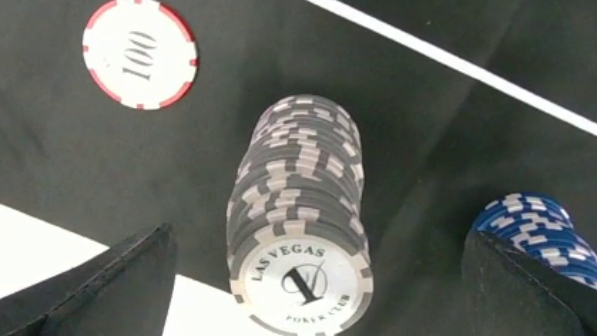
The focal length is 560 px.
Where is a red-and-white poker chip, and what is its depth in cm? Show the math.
Position in the image: (138, 42)
Edge pixels: (83, 52), (195, 52)
Size in the image = 195 − 83 = 112 px
Actual size ≈ 4.0 cm
Depth = focal length × actual size / size in the image = 560 × 4.0 / 112 = 20.0 cm
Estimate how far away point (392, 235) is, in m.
0.225
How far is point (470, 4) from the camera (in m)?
0.185
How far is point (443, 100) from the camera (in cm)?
19.9
